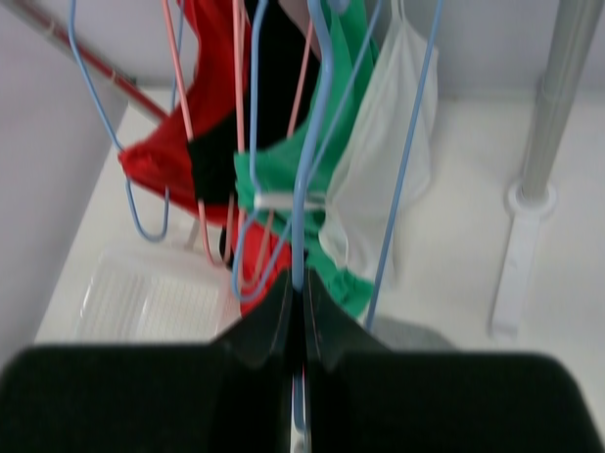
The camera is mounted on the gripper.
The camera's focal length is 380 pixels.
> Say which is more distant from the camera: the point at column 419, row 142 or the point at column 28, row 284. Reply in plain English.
My answer is the point at column 28, row 284.
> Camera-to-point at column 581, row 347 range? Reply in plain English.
I'd say 44.0 cm.
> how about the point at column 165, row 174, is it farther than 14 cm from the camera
Yes.
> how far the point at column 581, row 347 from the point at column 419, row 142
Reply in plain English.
Close to 30.7 cm.
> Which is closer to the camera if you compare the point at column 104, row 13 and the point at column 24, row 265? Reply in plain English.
The point at column 104, row 13 is the nearer one.
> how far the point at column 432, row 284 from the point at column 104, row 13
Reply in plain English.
Around 72.6 cm, point to point.
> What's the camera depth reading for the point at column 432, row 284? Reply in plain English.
52.1 cm.
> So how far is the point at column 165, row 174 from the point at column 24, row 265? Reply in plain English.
They're about 65.2 cm apart.
